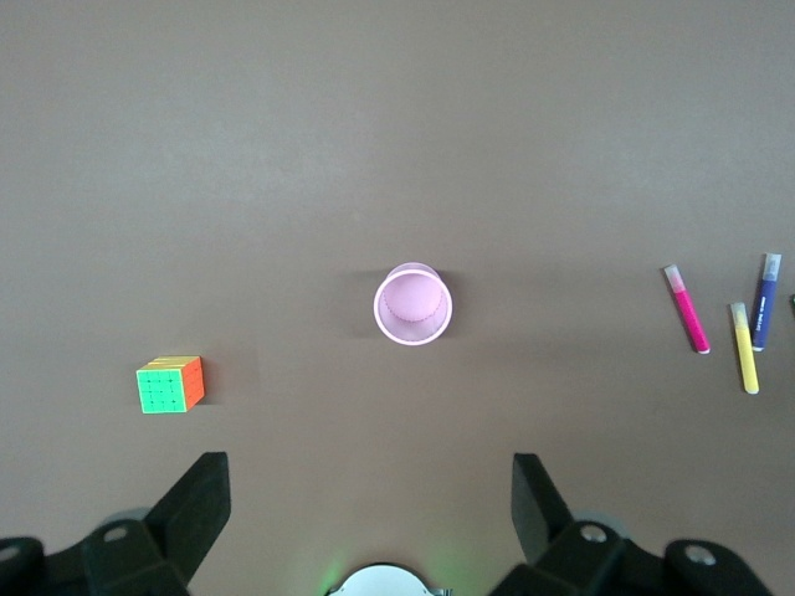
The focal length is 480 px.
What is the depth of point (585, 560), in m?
0.096
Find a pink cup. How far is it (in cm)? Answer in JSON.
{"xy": [413, 304], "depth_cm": 64.8}
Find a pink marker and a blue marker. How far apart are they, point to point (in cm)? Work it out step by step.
Pink marker: pixel (675, 278), depth ≈ 63.3 cm
Blue marker: pixel (763, 311), depth ≈ 63.4 cm
Offset across the image ≈ 12.7 cm
Depth offset = 63.4 - 63.3 = 0.1 cm
Straight-line distance = √(offset across the image² + depth offset²) = √(12.7² + 0.1²) = 12.7 cm
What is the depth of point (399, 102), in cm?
60.6
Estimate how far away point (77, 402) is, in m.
0.696
